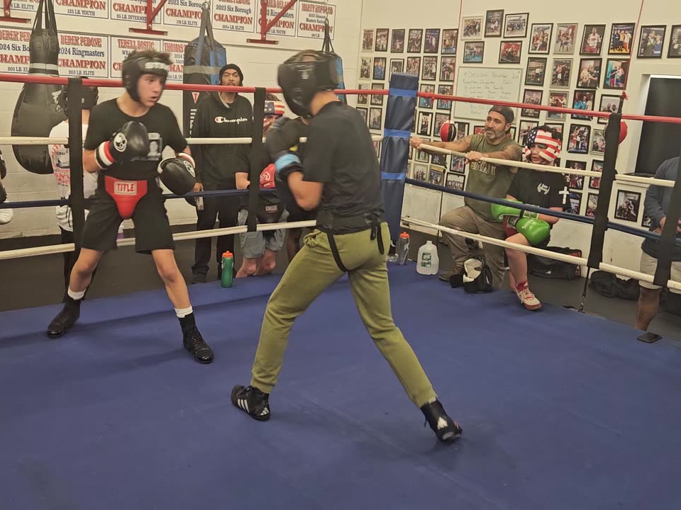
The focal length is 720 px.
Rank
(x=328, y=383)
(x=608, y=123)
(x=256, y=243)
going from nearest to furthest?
(x=328, y=383), (x=608, y=123), (x=256, y=243)

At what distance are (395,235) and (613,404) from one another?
6.67ft

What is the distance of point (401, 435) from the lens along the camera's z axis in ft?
8.28

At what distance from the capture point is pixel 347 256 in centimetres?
237

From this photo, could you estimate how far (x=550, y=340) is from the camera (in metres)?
3.63

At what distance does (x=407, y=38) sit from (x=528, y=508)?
601cm

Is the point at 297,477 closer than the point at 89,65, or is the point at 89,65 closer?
the point at 297,477

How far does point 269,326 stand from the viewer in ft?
8.21

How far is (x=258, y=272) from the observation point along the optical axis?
4.75 m

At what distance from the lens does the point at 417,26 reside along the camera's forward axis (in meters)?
7.26

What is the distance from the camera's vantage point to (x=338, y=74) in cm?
233

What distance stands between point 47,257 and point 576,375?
3.93 m

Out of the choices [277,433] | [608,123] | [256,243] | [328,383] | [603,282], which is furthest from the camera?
[603,282]

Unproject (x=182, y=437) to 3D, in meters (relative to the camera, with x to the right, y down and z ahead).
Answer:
(-0.53, 0.61, 2.38)

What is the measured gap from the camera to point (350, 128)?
2.29m

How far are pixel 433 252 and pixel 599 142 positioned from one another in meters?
2.11

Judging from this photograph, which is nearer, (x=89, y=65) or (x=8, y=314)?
(x=8, y=314)

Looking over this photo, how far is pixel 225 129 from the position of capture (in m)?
4.59

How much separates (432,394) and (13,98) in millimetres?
4623

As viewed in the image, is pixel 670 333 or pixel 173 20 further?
pixel 173 20

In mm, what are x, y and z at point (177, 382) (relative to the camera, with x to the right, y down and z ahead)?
(-642, 502, 2818)

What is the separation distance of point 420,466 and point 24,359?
1677 mm

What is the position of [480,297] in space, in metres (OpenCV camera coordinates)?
(0.82, 0.25, 4.26)
